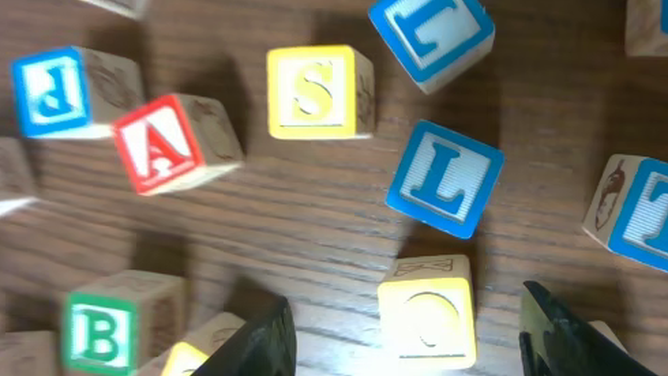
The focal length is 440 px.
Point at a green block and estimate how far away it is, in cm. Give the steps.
Location: (100, 331)
Endpoints: (98, 373), (104, 297)
Size in pixels = √((104 − 98)² + (373 − 297)²) = 76 px
Real size ≈ 2.9 cm
Depth = focal length × real size / size in pixels = 440 × 2.9 / 76 = 16.8 cm
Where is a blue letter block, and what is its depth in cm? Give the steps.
Location: (53, 106)
Endpoints: (45, 54), (58, 134)
Size in pixels = √((58 − 45)² + (134 − 54)²) = 81 px
Real size ≈ 3.0 cm
Depth = focal length × real size / size in pixels = 440 × 3.0 / 81 = 16.3 cm
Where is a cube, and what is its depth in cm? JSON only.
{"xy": [432, 22], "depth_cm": 13.8}
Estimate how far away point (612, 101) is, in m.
0.158
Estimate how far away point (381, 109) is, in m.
0.173
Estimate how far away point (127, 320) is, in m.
0.162
